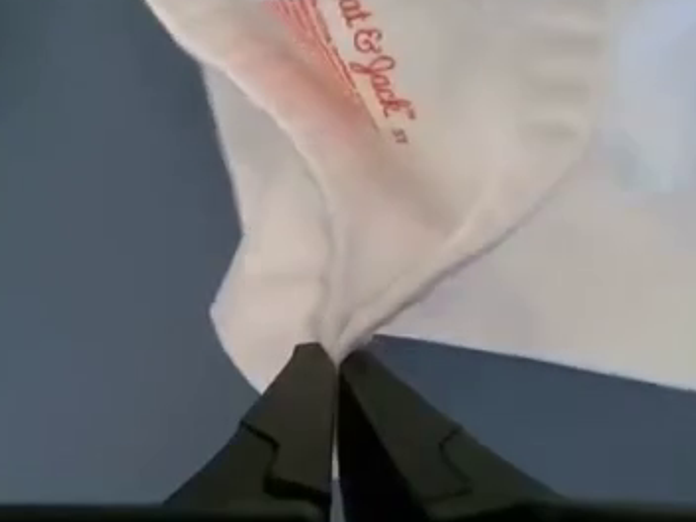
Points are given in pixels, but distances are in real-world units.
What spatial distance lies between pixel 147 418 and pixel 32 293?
56 mm

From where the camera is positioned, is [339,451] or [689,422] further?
[689,422]

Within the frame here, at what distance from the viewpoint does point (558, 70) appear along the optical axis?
13.1 centimetres

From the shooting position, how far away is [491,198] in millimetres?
125

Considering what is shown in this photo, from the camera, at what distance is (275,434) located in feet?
0.233

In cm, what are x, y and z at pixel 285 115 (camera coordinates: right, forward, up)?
(-1.3, 12.8, 2.9)

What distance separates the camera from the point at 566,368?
0.485 feet

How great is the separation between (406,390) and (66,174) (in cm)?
14.6

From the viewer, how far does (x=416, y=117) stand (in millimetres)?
127

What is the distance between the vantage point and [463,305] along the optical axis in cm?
15.1

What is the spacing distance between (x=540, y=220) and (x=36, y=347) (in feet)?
0.474

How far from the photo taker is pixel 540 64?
5.17 inches

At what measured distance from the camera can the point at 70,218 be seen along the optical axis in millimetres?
186

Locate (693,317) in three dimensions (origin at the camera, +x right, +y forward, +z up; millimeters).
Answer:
(70, 141, -12)

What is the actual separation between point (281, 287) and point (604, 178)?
0.237ft

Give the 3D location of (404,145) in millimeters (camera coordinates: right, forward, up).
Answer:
(10, 127, 22)

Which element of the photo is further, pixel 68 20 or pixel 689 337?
pixel 68 20

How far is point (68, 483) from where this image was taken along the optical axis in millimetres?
173

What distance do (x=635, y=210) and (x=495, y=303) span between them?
35 mm

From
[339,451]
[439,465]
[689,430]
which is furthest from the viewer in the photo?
[689,430]

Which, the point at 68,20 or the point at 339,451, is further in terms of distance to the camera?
the point at 68,20

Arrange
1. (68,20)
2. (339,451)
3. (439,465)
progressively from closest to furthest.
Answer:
(439,465)
(339,451)
(68,20)

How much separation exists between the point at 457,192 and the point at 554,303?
3.9cm
